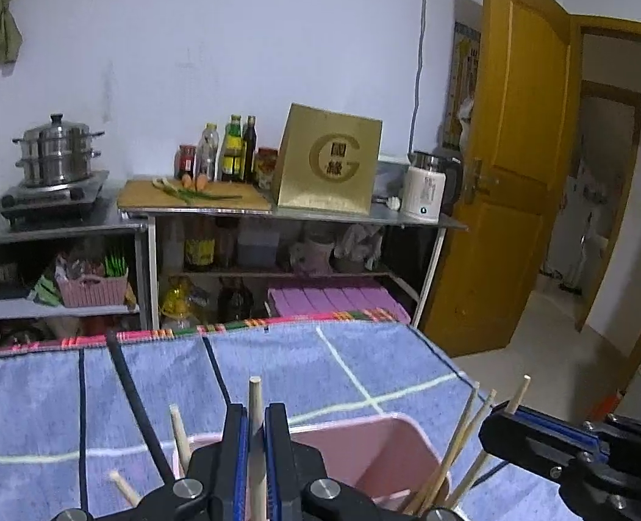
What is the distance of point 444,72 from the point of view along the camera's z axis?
1591 millimetres

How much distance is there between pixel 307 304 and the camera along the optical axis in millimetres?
1405

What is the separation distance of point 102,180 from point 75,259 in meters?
0.26

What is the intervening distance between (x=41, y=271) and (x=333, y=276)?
1.11m

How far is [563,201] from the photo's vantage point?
3049 millimetres

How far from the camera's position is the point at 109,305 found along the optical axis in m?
0.98

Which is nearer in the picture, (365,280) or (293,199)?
(293,199)

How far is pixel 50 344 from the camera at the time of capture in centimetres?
37.6

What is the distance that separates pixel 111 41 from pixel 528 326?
2.90 m

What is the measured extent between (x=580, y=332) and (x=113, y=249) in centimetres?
326.2

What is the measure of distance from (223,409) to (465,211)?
1.33 m

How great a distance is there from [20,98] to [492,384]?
2.44m

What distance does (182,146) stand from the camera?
4.307 feet

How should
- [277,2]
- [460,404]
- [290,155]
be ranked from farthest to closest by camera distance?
[277,2] → [290,155] → [460,404]

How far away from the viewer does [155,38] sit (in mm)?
1127

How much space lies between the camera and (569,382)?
1838mm

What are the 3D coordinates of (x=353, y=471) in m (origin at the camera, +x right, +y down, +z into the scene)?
(0.026, 0.138, 0.221)

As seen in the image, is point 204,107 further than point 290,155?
Yes

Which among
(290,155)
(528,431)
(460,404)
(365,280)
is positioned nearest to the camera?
(528,431)

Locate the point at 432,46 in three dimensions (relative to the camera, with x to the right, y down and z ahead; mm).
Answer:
(560, -1020, 1517)

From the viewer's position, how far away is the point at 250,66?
130.9 centimetres

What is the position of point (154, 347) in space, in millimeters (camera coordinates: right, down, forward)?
(-204, 105, 422)

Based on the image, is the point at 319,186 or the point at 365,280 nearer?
the point at 319,186
